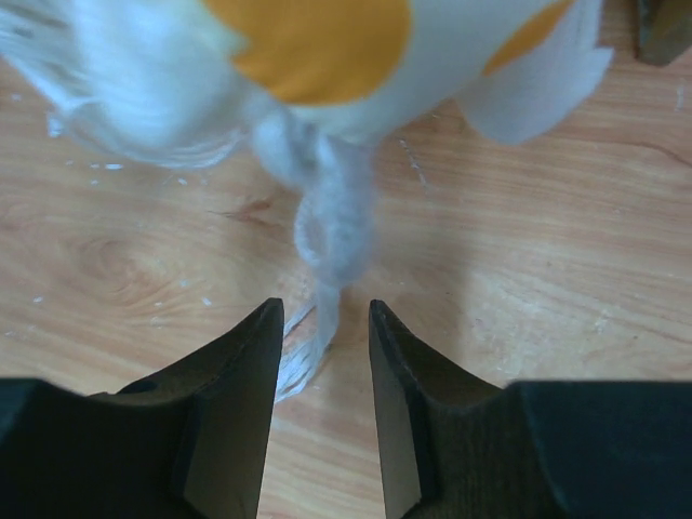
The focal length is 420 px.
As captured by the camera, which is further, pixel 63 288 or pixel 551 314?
pixel 63 288

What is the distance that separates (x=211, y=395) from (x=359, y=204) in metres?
0.108

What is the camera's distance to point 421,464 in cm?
5.7

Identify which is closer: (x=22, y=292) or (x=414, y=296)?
(x=414, y=296)

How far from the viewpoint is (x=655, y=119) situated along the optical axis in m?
0.141

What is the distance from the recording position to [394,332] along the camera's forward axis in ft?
0.359

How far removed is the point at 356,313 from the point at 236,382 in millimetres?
89

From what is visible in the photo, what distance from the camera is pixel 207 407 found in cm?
6.4

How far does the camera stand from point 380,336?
0.109 metres

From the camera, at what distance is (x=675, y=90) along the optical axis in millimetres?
140

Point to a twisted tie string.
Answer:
(330, 233)

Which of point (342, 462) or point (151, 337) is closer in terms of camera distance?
point (342, 462)

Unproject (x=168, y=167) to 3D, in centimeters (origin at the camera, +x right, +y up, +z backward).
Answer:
(-7.9, 4.0, -18.8)

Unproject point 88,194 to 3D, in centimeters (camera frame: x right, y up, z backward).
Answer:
(-12.2, 3.0, -19.9)

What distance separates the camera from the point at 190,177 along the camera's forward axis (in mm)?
186

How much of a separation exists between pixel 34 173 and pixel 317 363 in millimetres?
171

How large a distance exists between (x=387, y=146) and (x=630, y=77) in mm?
86

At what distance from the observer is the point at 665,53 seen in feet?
0.444
